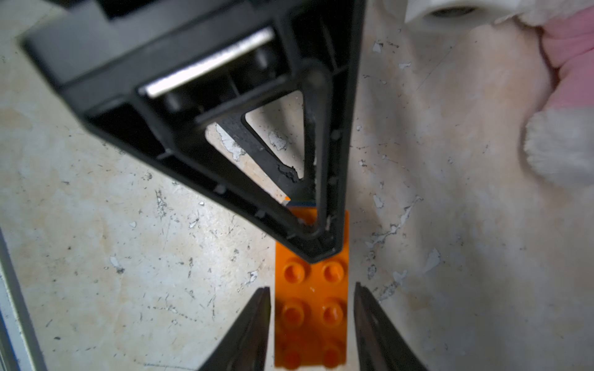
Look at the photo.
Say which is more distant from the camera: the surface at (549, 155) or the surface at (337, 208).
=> the surface at (549, 155)
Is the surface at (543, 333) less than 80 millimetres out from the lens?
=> no
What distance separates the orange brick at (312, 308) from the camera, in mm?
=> ~94 millimetres
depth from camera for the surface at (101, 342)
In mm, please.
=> ~154 millimetres
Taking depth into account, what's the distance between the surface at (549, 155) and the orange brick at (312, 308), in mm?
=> ~188 millimetres
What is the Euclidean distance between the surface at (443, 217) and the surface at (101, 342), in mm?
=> ~274 millimetres
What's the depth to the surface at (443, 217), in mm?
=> ~166 millimetres
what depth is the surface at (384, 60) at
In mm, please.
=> ~160 millimetres
